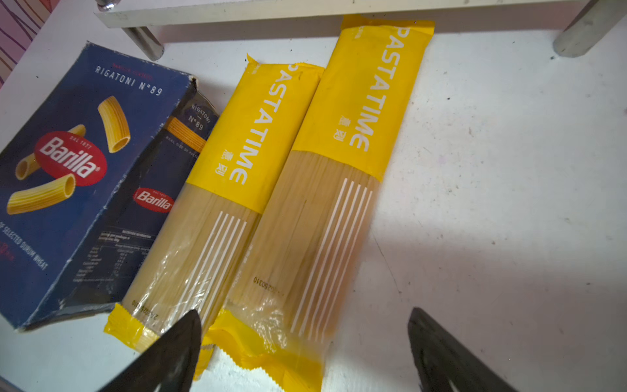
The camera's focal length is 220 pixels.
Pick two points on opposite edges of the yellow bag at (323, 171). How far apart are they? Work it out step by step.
True span ≈ 28.9 cm
Edges: (261, 367), (371, 20)
Span in pixels = √((371 − 261)² + (367 − 20)²) = 364 px
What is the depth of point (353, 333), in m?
0.163
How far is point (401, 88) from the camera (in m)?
0.191
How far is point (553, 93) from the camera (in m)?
0.184
